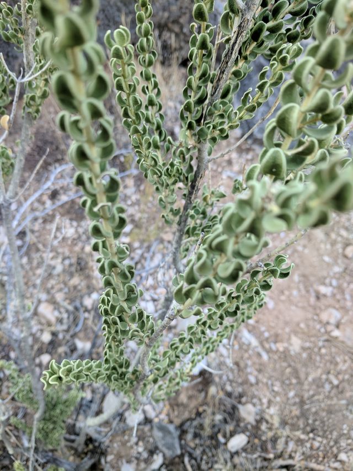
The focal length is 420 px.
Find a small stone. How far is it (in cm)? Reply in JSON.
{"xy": [166, 439], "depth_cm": 59.3}
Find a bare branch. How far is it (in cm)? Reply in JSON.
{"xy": [44, 268], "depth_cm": 49.2}
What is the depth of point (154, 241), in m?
0.82
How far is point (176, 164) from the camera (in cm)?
38.3
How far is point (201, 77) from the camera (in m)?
0.34
